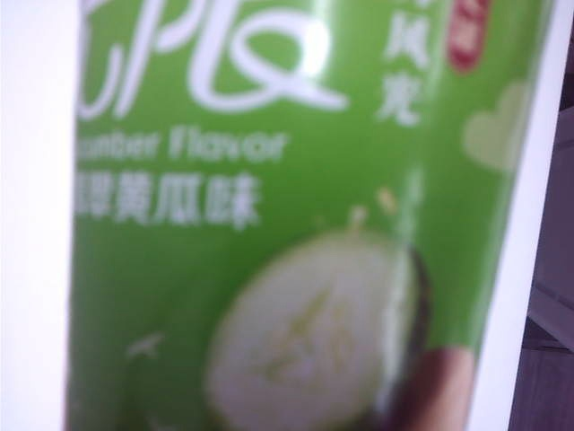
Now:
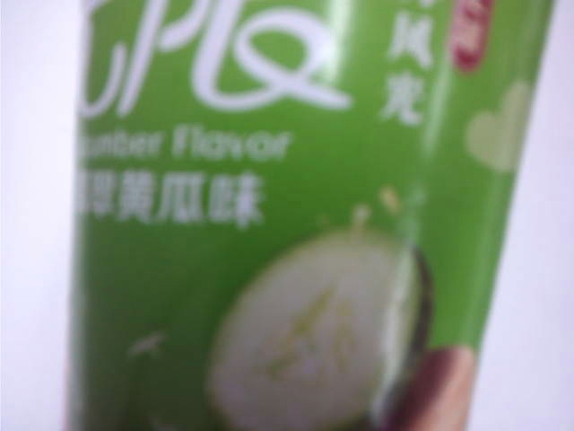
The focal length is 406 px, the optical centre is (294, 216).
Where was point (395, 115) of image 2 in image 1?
moved
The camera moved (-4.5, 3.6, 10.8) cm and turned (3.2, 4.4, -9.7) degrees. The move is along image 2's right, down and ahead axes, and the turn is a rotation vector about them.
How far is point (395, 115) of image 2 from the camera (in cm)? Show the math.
Match in image 1: it moved, so can't triangulate
Depth by eye ≈ 3.8 cm
